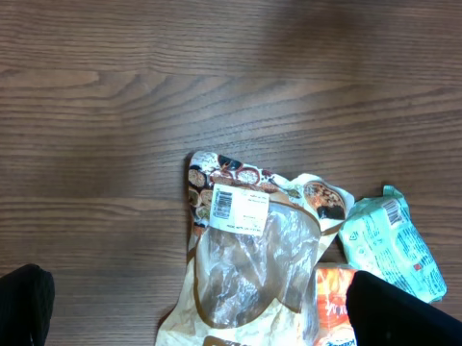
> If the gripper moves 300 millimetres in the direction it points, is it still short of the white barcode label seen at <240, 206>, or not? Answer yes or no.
No
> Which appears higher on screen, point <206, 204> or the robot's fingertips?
Point <206, 204>
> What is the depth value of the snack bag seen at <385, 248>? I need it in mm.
312 millimetres
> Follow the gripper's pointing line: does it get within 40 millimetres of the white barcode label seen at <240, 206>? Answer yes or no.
No
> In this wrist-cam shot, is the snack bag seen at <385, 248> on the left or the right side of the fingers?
Right
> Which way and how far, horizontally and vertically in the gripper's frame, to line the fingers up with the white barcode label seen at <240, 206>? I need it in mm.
Right: 37 millimetres, then down: 71 millimetres
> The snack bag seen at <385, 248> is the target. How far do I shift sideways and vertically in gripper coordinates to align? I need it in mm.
Right: 189 millimetres, then down: 133 millimetres
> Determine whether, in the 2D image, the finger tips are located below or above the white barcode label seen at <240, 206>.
Below
